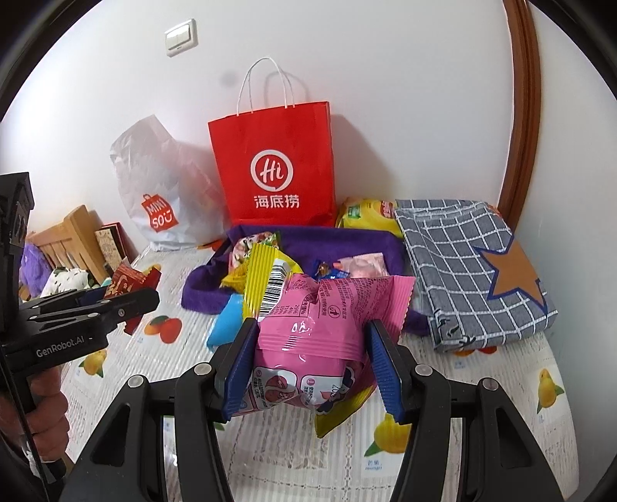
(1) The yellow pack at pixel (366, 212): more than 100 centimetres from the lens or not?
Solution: nope
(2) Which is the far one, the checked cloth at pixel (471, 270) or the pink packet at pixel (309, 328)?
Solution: The checked cloth is further away.
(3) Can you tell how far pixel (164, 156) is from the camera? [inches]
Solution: Looks like 15 inches.
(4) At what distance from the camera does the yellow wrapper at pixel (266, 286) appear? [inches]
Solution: Maybe 5 inches.
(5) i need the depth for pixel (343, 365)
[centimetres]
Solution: That's 9 centimetres.
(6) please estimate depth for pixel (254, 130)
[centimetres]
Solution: 37 centimetres.
